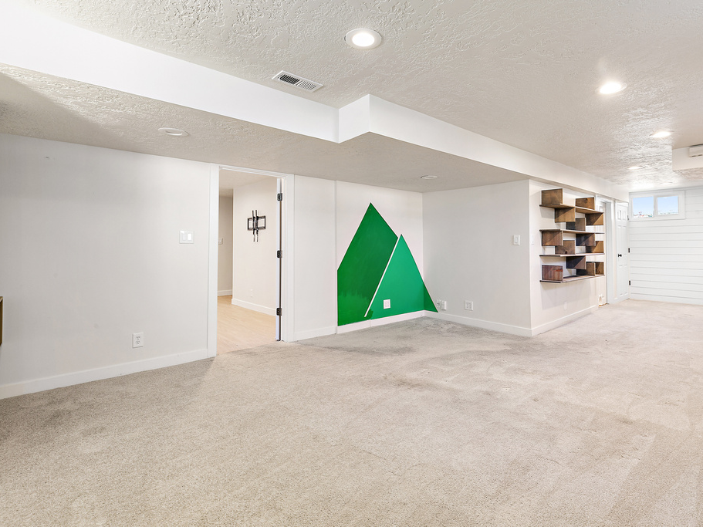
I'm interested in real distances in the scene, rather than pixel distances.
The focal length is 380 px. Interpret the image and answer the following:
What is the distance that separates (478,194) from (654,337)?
2897 mm

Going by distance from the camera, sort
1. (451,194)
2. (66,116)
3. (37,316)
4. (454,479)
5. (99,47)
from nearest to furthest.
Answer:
(454,479), (99,47), (66,116), (37,316), (451,194)

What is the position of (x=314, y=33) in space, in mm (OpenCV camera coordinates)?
(-202, -1281, 2113)

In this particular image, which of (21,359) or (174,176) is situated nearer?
(21,359)

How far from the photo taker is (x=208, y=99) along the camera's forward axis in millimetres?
2572

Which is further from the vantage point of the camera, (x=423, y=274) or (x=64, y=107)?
(x=423, y=274)

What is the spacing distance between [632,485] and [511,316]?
3.38 m

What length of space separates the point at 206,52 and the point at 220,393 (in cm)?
244

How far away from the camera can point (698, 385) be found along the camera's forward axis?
9.91 feet

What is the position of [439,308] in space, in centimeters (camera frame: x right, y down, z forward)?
(142, 72, 600)

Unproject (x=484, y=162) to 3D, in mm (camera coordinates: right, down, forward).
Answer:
(1422, -1079, 3967)

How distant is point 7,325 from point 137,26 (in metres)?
2.52

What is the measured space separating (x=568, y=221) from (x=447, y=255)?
1.79 meters

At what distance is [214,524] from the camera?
1.61 metres

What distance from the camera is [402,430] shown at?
2394mm

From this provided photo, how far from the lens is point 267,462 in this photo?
2.07m

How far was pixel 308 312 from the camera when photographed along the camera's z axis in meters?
4.84

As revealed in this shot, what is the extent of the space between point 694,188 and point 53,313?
9920mm

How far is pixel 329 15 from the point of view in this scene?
6.39 feet

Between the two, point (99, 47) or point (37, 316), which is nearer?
point (99, 47)

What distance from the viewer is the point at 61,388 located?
321 centimetres

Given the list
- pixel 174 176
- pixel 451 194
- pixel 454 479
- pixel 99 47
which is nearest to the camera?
pixel 454 479

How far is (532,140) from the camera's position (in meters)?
4.05
